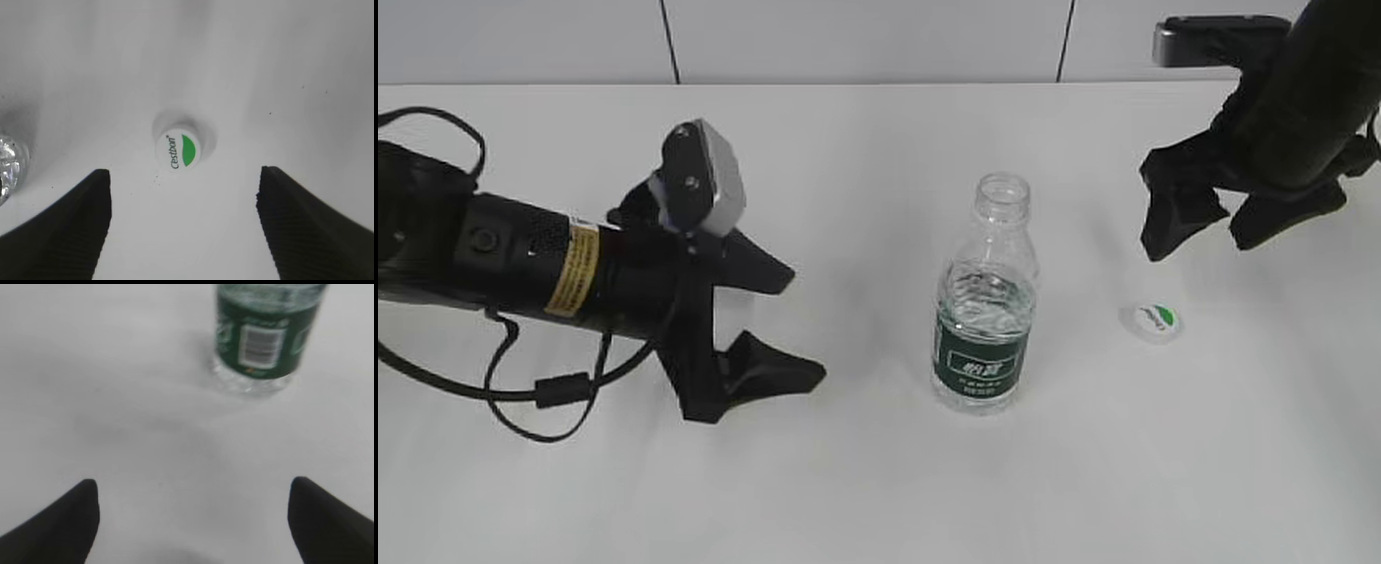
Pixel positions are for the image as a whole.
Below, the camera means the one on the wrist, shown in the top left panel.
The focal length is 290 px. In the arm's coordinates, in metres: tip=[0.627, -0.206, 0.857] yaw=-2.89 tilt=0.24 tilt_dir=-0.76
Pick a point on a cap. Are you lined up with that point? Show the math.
Cap: at (178, 150)
Spot straight below the gripper: (197, 144)
Error right in the picture ≈ -0.013 m
Error up in the picture ≈ -0.005 m
Picture right, in the arm's axes = (cos(yaw), sin(yaw)) = (cos(-2.89), sin(-2.89)) = (-0.969, -0.249)
Picture up, in the arm's axes = (-sin(yaw), cos(yaw)) = (0.249, -0.969)
Move = error right · picture right + error up · picture up = -0.013 · (-0.969, -0.249) + (-0.005) · (0.249, -0.969) = (0.011, 0.008) m
Target = tip + move = (0.627, -0.206) + (0.011, 0.008) = (0.638, -0.198) m
Length of the move = √(0.011² + 0.008²) = 0.014 m
Lined up (within 0.02 m)? 0.014 < 0.02, so yes
